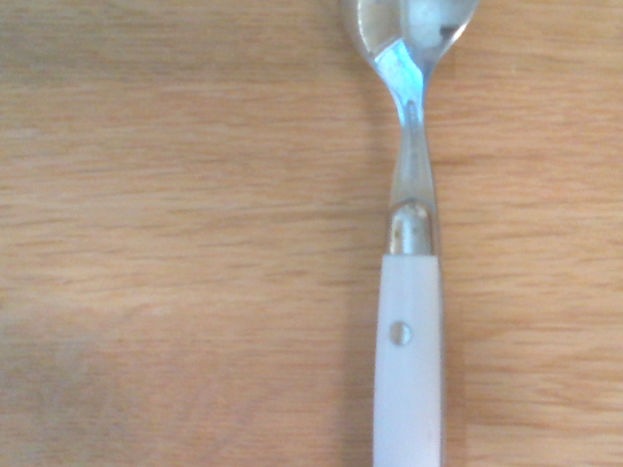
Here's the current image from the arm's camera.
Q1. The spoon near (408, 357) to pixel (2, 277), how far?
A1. Around 91 millimetres

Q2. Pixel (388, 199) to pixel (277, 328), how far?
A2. Around 38 millimetres

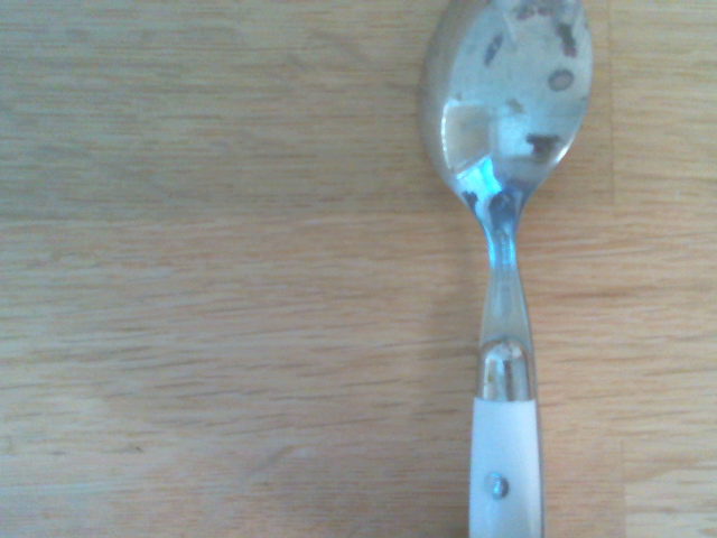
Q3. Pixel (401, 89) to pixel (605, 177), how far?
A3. Around 47 millimetres

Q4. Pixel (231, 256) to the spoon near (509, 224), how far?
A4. Around 58 millimetres

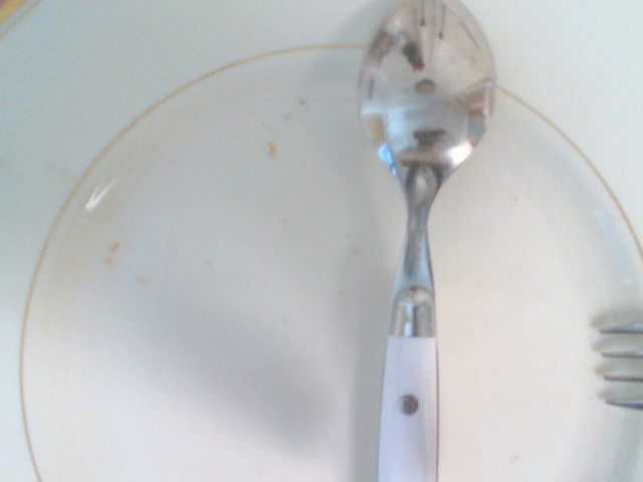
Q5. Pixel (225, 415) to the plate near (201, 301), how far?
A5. Around 33 millimetres

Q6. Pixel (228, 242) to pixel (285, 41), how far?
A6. Around 59 millimetres

